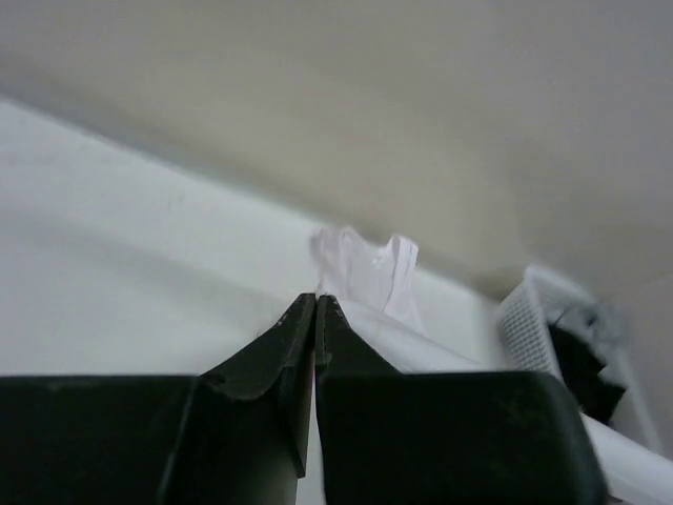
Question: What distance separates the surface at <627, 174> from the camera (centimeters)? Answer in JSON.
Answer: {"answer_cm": 59.0}

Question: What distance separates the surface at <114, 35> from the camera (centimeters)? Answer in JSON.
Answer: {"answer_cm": 47.4}

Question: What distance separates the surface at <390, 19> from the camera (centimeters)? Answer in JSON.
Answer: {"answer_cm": 43.8}

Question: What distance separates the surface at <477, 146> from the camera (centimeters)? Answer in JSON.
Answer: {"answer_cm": 56.8}

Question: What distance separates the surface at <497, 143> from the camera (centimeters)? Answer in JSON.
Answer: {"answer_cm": 56.2}

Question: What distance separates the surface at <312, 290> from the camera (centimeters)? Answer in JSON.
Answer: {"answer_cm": 58.6}

